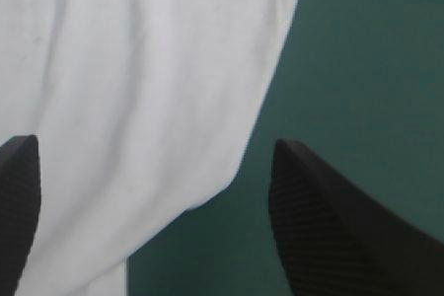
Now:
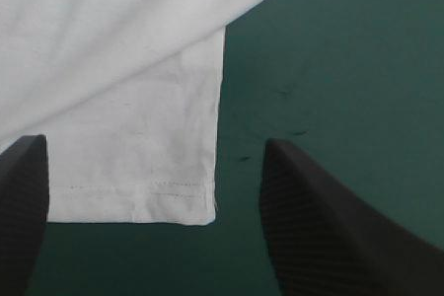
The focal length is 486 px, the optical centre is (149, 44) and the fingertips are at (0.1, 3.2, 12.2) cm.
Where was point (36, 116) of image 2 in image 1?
out of view
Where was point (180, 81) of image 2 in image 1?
out of view
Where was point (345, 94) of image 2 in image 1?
out of view
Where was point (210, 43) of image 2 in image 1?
[113, 276]
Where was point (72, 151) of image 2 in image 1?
out of view
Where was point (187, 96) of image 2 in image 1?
out of view
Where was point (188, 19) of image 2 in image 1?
[92, 254]
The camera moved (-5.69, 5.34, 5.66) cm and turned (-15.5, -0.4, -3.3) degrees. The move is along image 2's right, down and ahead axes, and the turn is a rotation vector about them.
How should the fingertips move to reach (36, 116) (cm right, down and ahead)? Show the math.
Same point in image 1: out of view, so can't triangulate
Depth by eye: about 26.1 cm
Right of the camera = (x - centre x) * depth / focal length = (36 - 149) * 26.1 / 486 = -6.1 cm
Down from the camera = (y - centre y) * depth / focal length = (116 - 44) * 26.1 / 486 = 3.9 cm
Offset = (right, down, depth) - fingertips = (-6.1, 3.9, 26.1) - (0.1, 3.2, 12.2) = (-6.2, 0.7, 13.9) cm
Between the fingers? no
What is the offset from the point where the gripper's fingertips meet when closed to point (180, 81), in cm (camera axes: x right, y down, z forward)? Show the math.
Same point in image 1: out of view, so can't triangulate
Depth by eye: about 25.1 cm
Right of the camera = (x - centre x) * depth / focal length = (180 - 149) * 25.1 / 486 = 1.6 cm
Down from the camera = (y - centre y) * depth / focal length = (81 - 44) * 25.1 / 486 = 1.9 cm
Offset = (right, down, depth) - fingertips = (1.6, 1.9, 25.1) - (0.1, 3.2, 12.2) = (1.5, -1.3, 12.9) cm
Between the fingers? no
